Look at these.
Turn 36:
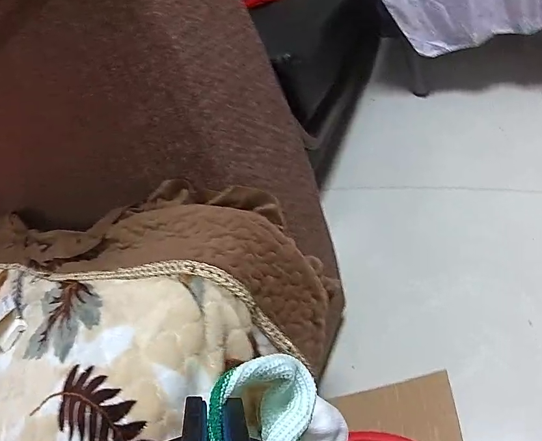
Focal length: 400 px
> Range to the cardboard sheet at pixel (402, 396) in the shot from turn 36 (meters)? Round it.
0.47
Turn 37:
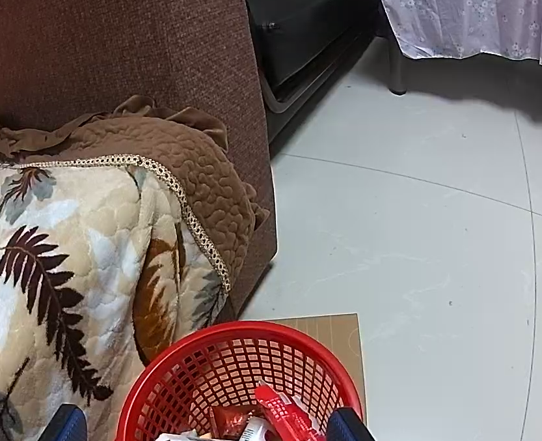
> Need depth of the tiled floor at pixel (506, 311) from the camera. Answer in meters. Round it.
0.69
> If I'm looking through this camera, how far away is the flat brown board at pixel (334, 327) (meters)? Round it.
0.55
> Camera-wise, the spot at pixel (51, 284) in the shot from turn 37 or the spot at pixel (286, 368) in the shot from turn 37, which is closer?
spot at pixel (51, 284) in the shot from turn 37
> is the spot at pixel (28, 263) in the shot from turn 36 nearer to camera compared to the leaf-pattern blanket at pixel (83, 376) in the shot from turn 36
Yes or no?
No.
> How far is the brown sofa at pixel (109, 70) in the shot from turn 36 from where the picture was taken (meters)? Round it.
0.39
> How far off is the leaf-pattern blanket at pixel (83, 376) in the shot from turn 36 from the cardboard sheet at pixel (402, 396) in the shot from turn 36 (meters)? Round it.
0.39
